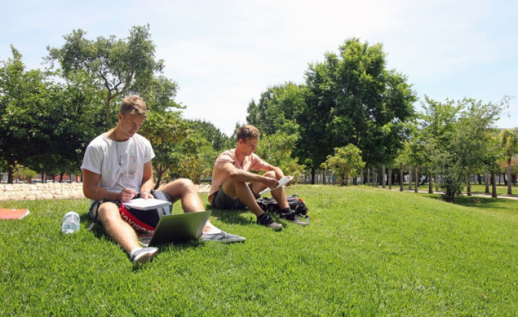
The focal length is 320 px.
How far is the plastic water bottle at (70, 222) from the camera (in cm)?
356.8
